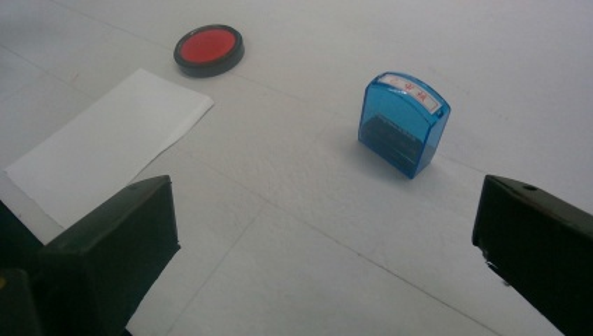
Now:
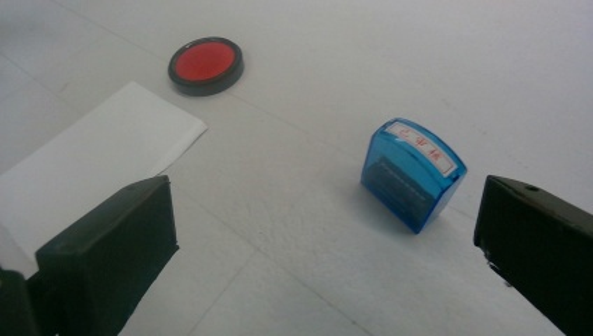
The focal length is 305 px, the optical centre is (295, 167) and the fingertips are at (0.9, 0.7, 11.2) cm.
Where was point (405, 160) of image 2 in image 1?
[396, 105]
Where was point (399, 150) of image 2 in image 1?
[390, 96]
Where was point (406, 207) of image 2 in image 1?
[399, 154]
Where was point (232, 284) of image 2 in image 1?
[247, 231]
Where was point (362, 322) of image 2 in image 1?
[367, 254]
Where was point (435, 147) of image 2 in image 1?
[422, 90]
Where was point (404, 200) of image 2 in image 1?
[398, 147]
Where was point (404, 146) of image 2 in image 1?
[395, 91]
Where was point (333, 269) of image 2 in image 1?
[338, 213]
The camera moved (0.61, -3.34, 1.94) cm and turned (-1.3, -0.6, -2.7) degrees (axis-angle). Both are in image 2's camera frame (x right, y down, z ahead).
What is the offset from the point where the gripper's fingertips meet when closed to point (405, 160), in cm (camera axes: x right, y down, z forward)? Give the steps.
Match in image 1: (396, 105)
Lens distortion: small
Corrected for the turn = (396, 105) rotated by (1.3, 0.6, 2.7) degrees = (403, 102)
Disparity in y = 102 - 160 = -58 px
Pixels from centre = 102 - 167 = -65 px
Depth = (focal length * move down - pixels from centre * move ahead) / disparity = (305 * (-3.34) - (-65) * 1.94) / (-58) = (-1018.7 - (-126.1)) / (-58) = -892.6 / (-58) = 15.4 cm
Right of the camera = (x - centre x) * depth / focal length = (405 - 295) * 15.4 / 305 = 5.6 cm
Down from the camera = (y - centre y) * depth / focal length = (160 - 167) * 15.4 / 305 = -0.4 cm
Offset = (right, down, depth) - fingertips = (5.6, -0.4, 15.4) - (0.9, 0.7, 11.2) = (4.7, -1.1, 4.2) cm
Would closing now pinch that exact spot? no
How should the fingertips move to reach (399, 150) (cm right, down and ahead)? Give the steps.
Match in image 1: (390, 96)
Lens distortion: small
Corrected for the turn = (390, 96) rotated by (1.3, 0.6, 2.7) degrees = (397, 93)
Disparity in y = 93 - 150 = -57 px
Pixels from centre = 93 - 167 = -74 px
Depth = (focal length * move down - pixels from centre * move ahead) / disparity = (305 * (-3.34) - (-74) * 1.94) / (-57) = (-1018.7 - (-143.56)) / (-57) = -875.14 / (-57) = 15.4 cm
Right of the camera = (x - centre x) * depth / focal length = (399 - 295) * 15.4 / 305 = 5.3 cm
Down from the camera = (y - centre y) * depth / focal length = (150 - 167) * 15.4 / 305 = -0.9 cm
Offset = (right, down, depth) - fingertips = (5.3, -0.9, 15.4) - (0.9, 0.7, 11.2) = (4.4, -1.6, 4.2) cm
Would closing now pinch that exact spot? no
